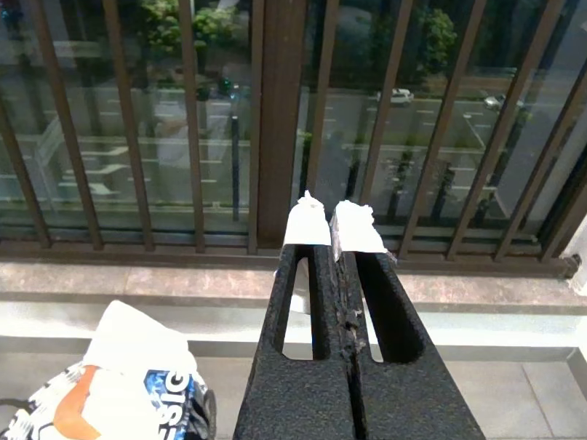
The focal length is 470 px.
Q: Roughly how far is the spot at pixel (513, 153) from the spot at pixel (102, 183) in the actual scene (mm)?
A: Straight line: 904 mm.
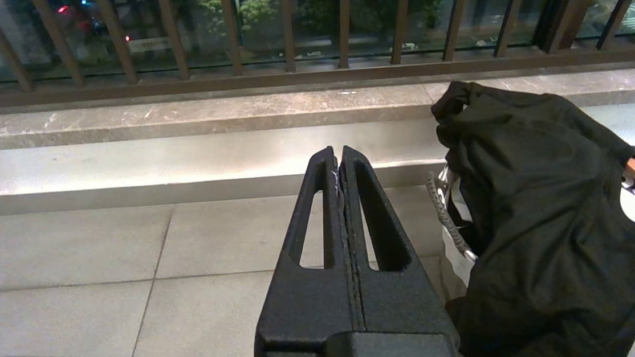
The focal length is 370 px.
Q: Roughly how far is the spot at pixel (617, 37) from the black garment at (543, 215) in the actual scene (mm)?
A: Straight line: 747 mm.
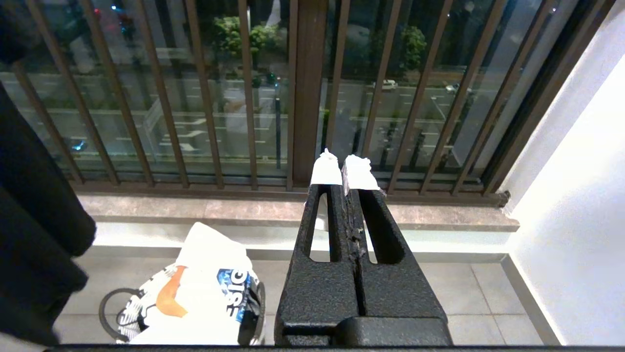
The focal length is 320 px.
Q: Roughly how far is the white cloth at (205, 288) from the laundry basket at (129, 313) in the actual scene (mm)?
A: Straight line: 196 mm.
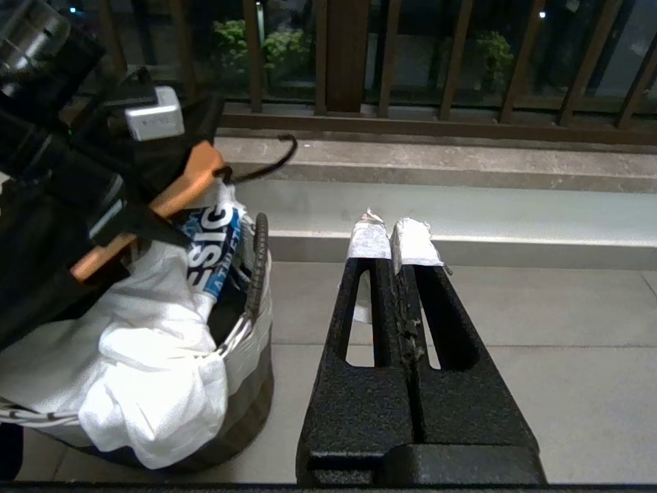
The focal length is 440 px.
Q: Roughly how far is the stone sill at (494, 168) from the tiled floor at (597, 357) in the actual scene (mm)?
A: Straight line: 410 mm.
